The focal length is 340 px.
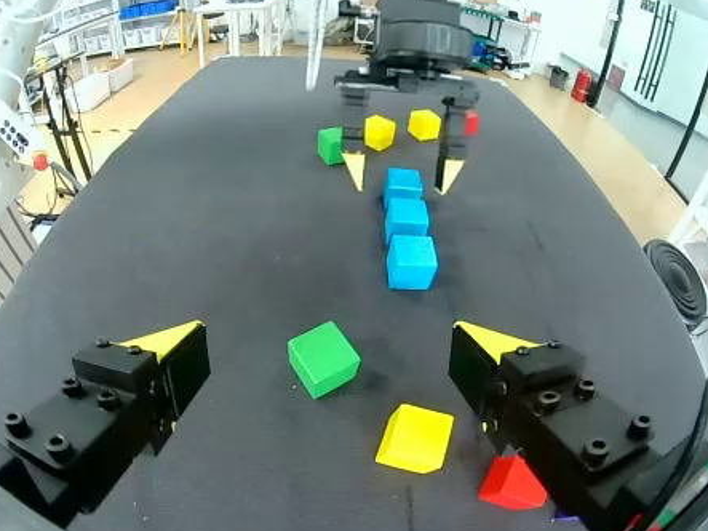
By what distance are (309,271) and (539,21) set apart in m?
5.279

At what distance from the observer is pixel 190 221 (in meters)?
0.275

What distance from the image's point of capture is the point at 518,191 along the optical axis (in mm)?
364

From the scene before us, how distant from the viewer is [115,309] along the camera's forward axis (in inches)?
8.12

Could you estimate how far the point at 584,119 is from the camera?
2871 millimetres

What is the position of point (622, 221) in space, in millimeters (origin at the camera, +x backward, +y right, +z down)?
(-351, 367, -40)

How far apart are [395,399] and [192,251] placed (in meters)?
0.190

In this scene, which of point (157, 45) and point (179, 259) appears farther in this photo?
point (157, 45)

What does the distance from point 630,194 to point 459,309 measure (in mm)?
2690

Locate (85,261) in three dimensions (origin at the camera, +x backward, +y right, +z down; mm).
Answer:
(-227, -232, 8)

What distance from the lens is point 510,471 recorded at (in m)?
0.141

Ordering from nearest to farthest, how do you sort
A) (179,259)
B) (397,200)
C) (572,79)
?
(179,259), (397,200), (572,79)

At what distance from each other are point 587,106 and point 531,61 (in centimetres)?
106.4

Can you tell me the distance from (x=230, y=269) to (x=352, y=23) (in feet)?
13.519

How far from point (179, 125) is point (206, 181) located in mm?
153

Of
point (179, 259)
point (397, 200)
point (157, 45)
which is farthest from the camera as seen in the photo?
point (157, 45)

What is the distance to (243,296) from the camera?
23.5 centimetres

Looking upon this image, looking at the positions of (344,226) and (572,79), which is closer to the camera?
(344,226)

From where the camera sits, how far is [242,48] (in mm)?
2877

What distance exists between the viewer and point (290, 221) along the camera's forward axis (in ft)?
0.953

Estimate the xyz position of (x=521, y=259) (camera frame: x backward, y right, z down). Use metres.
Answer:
(-0.288, 0.156, 0.000)

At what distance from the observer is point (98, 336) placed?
189 mm

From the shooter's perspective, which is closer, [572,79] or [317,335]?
[317,335]
